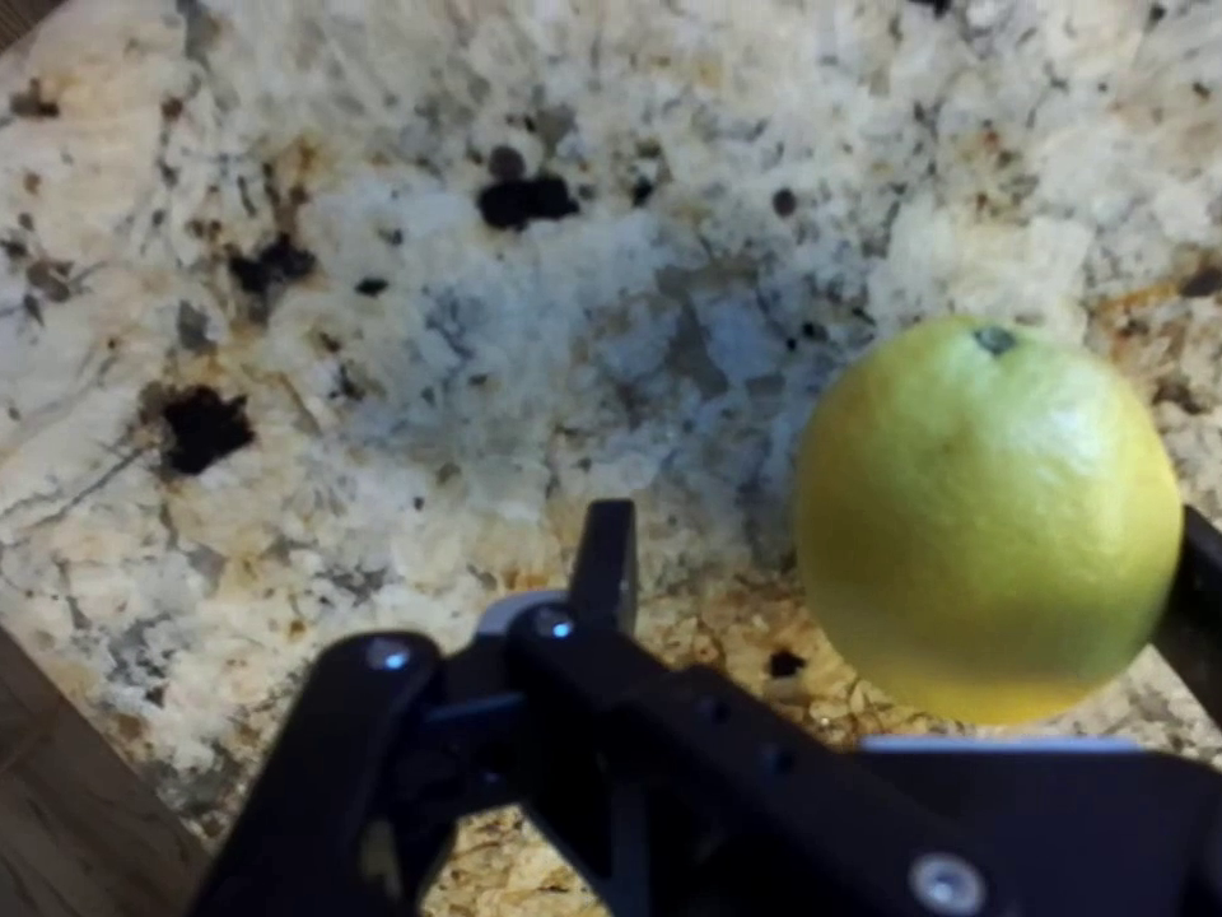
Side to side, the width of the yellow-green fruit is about 2.1 inches.
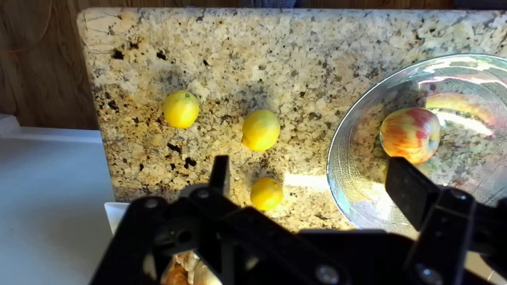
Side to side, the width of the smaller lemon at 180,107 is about 2.3 inches.
